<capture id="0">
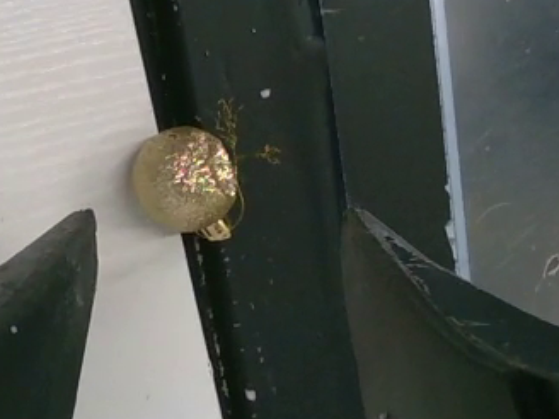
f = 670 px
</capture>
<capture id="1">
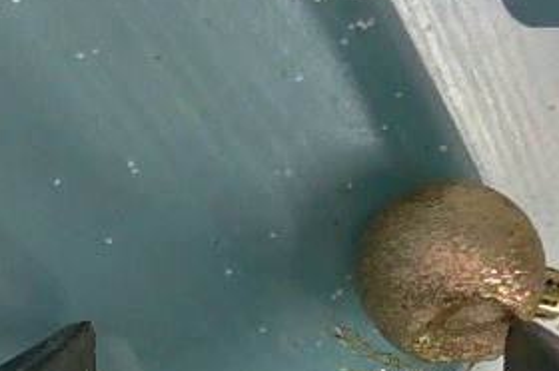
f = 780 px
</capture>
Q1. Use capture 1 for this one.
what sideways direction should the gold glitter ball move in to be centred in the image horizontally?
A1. left

